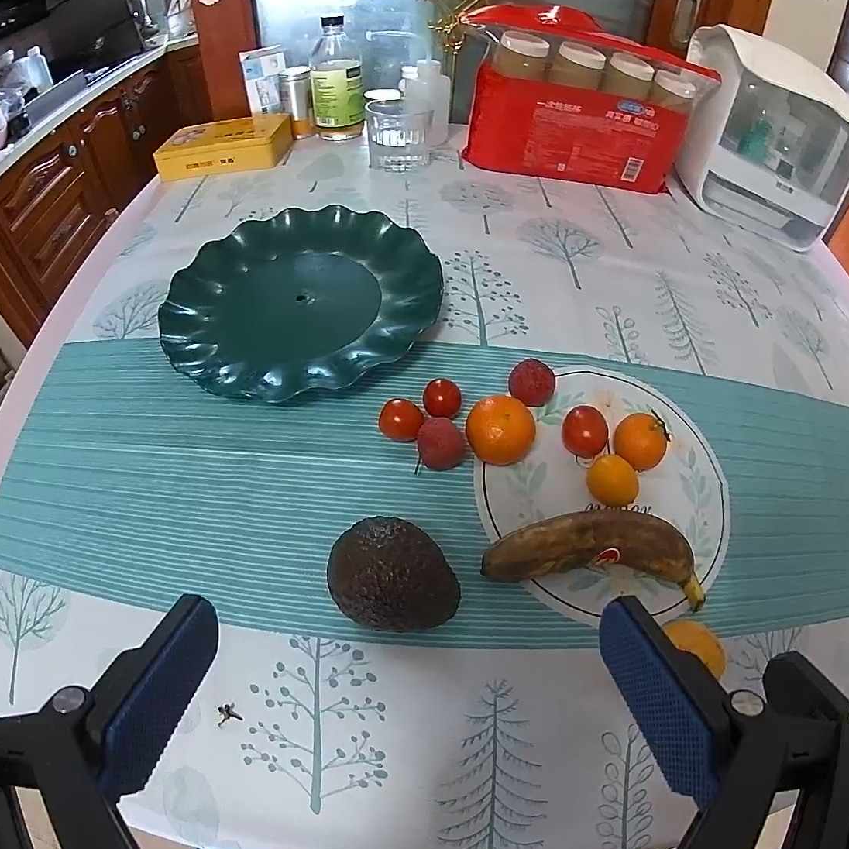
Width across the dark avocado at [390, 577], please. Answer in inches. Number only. 2.6
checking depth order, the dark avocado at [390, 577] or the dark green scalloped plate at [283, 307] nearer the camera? dark avocado
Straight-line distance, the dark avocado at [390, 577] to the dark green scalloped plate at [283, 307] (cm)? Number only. 25.8
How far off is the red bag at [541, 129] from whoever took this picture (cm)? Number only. 44.4
